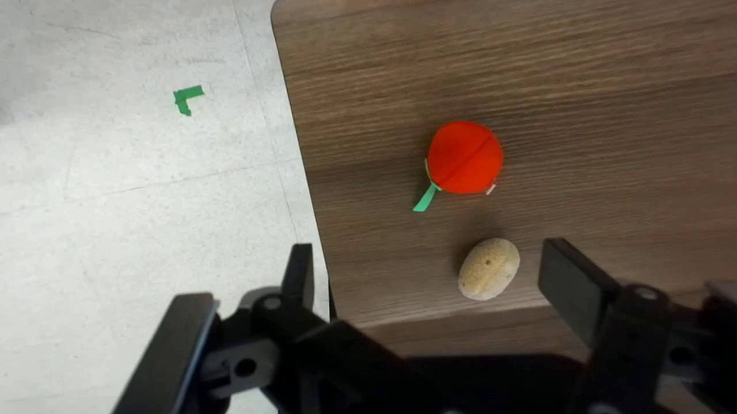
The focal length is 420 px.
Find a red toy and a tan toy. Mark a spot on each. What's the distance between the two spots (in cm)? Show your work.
Red toy: pixel (464, 157), depth ≈ 31.7 cm
Tan toy: pixel (488, 269), depth ≈ 34.6 cm
Gap across the image ≈ 9.2 cm
Depth gap = 34.6 - 31.7 = 2.9 cm
Total distance = sqrt(gap across the image^2 + depth gap^2) = sqrt(9.2^2 + 2.9^2) = 9.6 cm
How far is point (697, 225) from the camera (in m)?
0.355
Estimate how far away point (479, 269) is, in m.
0.348
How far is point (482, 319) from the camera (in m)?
0.394
